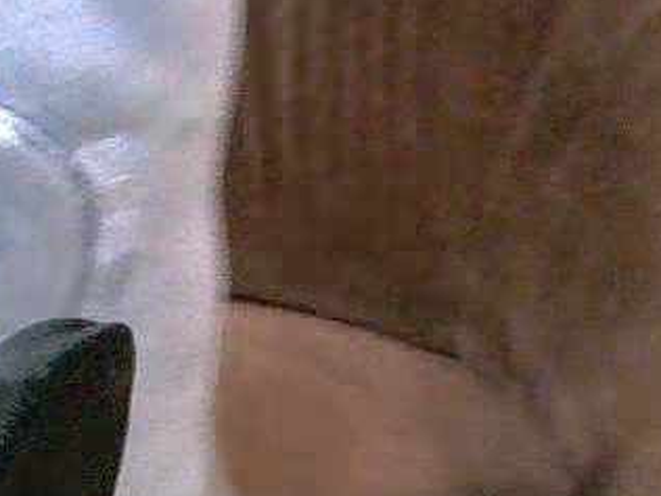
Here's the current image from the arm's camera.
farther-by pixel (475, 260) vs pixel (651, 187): 15.5cm
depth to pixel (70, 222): 15.7cm
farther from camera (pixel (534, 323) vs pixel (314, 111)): pixel (314, 111)
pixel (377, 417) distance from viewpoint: 61.3cm
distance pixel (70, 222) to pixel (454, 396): 50.6cm
